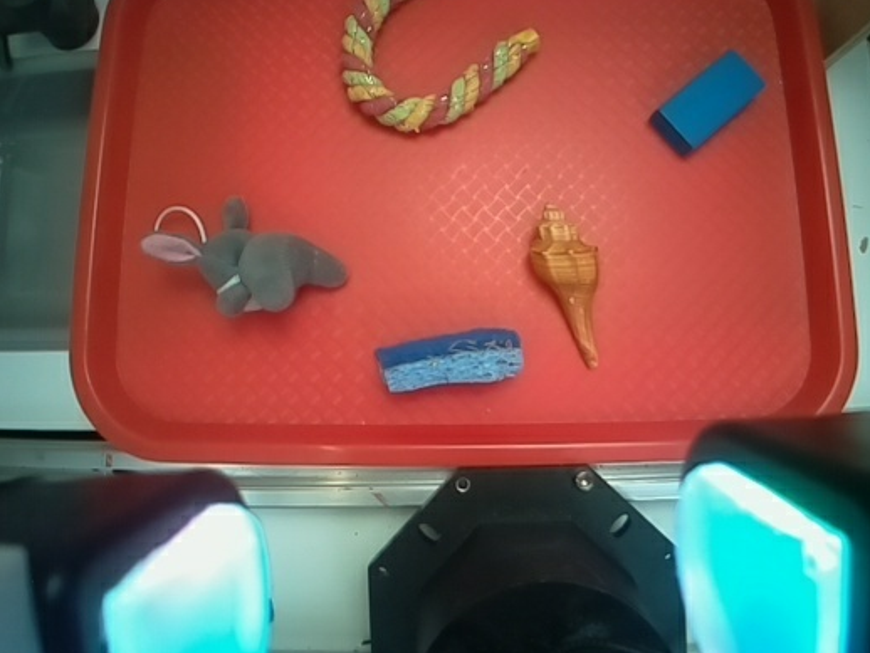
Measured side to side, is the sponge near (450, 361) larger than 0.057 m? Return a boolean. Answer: False
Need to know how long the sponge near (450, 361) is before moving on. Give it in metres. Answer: 0.07 m
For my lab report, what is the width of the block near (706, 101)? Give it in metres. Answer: 0.03 m
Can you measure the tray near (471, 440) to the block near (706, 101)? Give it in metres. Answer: 0.23 m
